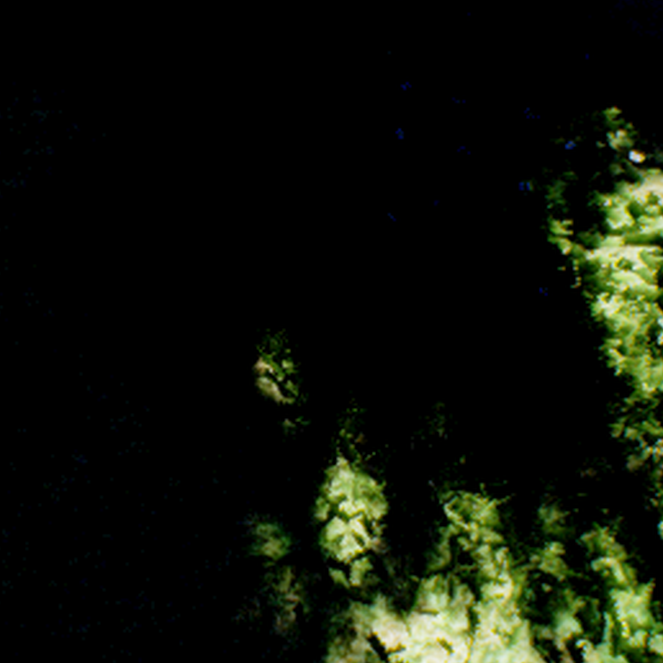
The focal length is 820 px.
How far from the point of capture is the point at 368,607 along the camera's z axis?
286 cm

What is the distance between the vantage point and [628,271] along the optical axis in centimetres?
396

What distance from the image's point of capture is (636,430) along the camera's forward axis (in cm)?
350

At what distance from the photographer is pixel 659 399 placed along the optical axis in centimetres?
349

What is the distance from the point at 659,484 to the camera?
339cm

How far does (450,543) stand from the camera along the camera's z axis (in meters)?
3.04

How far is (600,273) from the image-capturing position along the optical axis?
12.6ft

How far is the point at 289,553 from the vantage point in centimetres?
289
